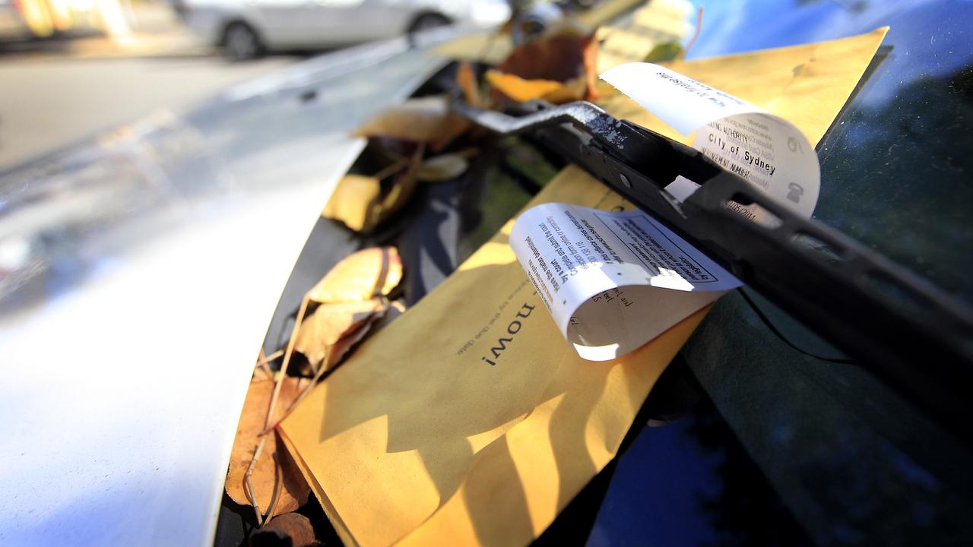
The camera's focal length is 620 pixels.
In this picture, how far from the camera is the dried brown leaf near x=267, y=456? 0.315 m
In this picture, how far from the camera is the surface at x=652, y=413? 0.288 m
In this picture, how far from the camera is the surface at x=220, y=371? 0.319 m
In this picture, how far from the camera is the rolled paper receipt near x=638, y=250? 0.298 m
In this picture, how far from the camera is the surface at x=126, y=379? 0.323 m
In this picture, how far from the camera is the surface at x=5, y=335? 0.360 m
